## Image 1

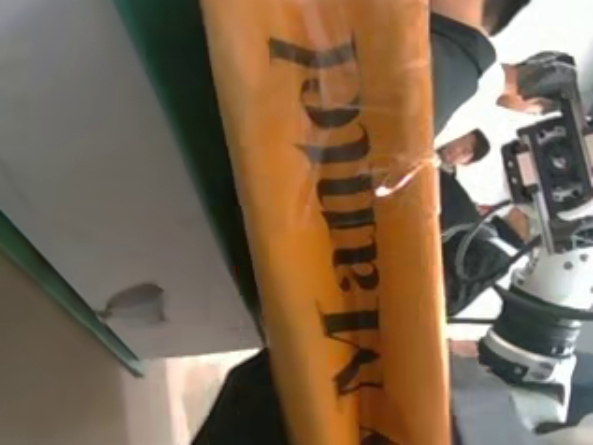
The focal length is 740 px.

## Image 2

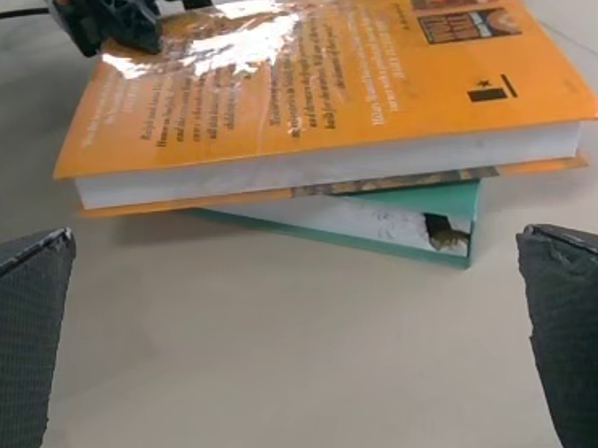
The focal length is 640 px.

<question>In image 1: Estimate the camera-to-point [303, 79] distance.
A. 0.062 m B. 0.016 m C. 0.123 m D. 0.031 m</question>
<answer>A</answer>
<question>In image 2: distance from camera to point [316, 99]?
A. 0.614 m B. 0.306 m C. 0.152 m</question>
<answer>B</answer>
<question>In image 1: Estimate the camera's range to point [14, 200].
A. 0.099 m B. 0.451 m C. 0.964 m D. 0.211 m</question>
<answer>A</answer>
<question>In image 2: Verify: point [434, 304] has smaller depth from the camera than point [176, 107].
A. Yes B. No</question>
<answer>A</answer>
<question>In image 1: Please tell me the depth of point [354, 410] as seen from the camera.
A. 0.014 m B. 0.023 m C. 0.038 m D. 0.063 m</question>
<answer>D</answer>
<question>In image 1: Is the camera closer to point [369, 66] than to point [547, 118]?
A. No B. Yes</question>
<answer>B</answer>
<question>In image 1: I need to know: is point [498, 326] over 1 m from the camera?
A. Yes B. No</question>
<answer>B</answer>
